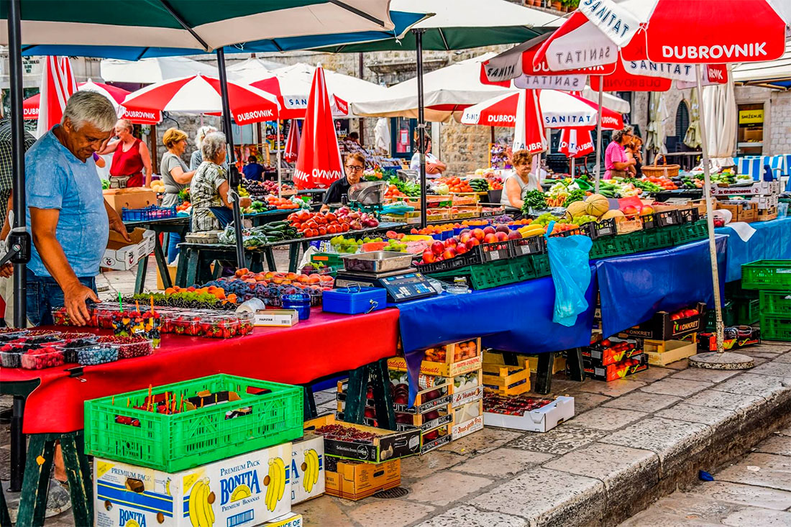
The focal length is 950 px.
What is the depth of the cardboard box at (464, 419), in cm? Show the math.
Opposite edges: (481, 399), (451, 440)
Physical size ≈ 29.9 cm
Size in the image = √((481 − 451)² + (440 − 399)²) = 51 px
Distance from the camera = focal length × physical size / size in the image = 950 × 29.9 / 51 = 557.0 cm
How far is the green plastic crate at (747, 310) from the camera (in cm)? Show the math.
Opposite edges: (747, 298), (747, 324)
Physical size ≈ 24.1 cm
Size in the image = 324 − 298 = 26 px
Distance from the camera = focal length × physical size / size in the image = 950 × 24.1 / 26 = 880.6 cm
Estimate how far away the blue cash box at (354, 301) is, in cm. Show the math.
Opposite edges: (322, 304), (387, 297)
Physical size ≈ 33.7 cm
Size in the image = √((387 − 322)² + (304 − 297)²) = 65 px
Distance from the camera = focal length × physical size / size in the image = 950 × 33.7 / 65 = 492.5 cm
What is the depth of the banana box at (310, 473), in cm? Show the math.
Opposite edges: (306, 433), (307, 500)
Physical size ≈ 31.3 cm
Size in the image = √((307 − 306)² + (500 − 433)²) = 67 px
Distance from the camera = focal length × physical size / size in the image = 950 × 31.3 / 67 = 443.8 cm
